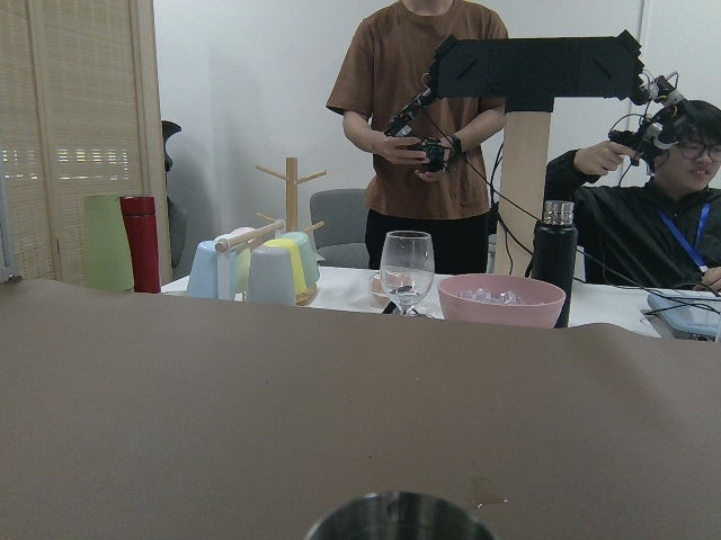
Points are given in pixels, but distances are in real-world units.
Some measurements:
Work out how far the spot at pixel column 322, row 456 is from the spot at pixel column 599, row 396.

About 253 millimeters

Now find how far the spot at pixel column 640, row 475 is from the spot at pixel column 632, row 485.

About 15 millimeters

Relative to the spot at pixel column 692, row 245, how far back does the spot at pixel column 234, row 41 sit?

About 1089 millimeters

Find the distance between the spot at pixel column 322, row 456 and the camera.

About 361 millimeters

